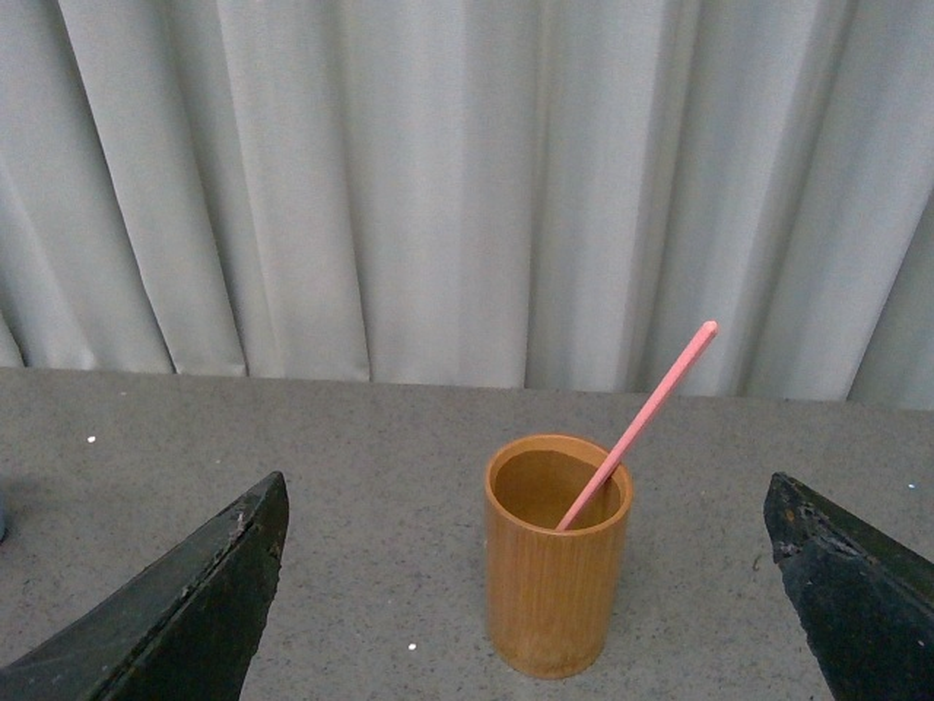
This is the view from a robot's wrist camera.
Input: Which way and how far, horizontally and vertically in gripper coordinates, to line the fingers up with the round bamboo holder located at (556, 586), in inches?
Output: right by 1.6 inches, then down by 7.6 inches
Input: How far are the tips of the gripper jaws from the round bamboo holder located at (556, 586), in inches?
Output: 9.4 inches
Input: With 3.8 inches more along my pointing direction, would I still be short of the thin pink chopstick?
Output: yes
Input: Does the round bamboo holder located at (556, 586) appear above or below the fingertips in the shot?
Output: below
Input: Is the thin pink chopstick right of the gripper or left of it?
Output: right
